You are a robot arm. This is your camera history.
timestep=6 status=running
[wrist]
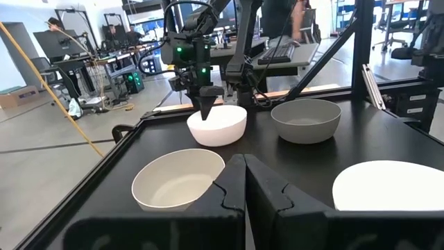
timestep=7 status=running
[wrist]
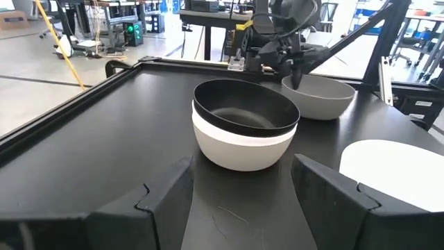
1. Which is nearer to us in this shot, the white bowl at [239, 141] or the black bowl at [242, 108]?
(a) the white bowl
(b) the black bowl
a
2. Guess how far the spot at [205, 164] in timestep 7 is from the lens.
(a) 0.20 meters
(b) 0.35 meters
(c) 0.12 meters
b
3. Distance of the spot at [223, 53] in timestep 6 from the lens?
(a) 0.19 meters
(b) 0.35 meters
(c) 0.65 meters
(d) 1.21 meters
d
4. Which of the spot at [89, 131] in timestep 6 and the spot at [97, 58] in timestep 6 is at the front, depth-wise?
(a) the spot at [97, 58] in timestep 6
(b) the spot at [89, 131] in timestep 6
b
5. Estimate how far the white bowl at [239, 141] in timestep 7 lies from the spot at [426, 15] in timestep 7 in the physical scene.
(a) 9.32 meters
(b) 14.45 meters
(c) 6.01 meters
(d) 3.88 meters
c
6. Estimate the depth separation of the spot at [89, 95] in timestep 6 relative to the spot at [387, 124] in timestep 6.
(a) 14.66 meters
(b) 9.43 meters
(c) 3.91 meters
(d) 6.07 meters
c
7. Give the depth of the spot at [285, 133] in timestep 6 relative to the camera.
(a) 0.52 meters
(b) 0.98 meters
a
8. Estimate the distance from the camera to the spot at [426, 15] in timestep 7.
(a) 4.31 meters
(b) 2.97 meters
a
